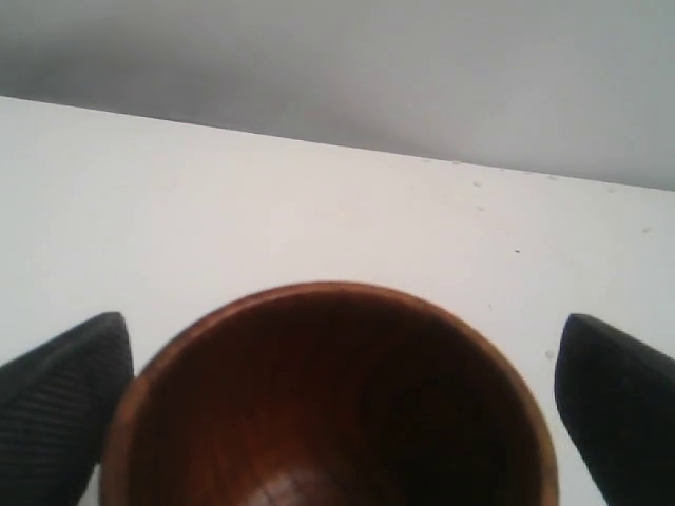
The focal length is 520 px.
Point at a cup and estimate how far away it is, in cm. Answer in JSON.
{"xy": [326, 412], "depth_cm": 11.8}
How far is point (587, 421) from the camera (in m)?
0.10
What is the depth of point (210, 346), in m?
0.09
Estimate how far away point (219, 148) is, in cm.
32.2
